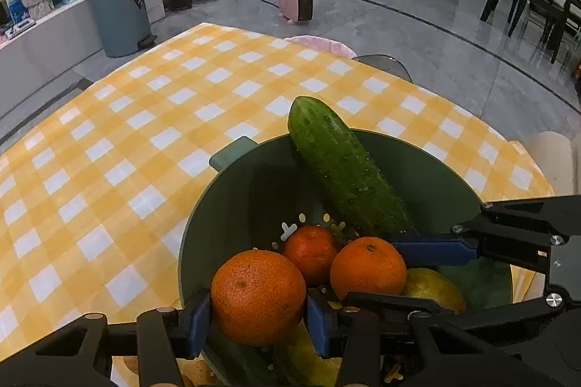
I'm curious how long the cucumber is. Give it in cm. Use a full sentence.
=> The actual length of the cucumber is close to 10.4 cm.
Set the gripper width for the cucumber: how wide is it in cm? Use a full sentence.
=> A gripper closing on the cucumber needs an opening of about 3.5 cm.
If I'm looking through this camera, how far away is the cucumber in cm? Use a full sentence.
=> The depth of the cucumber is 19.3 cm.
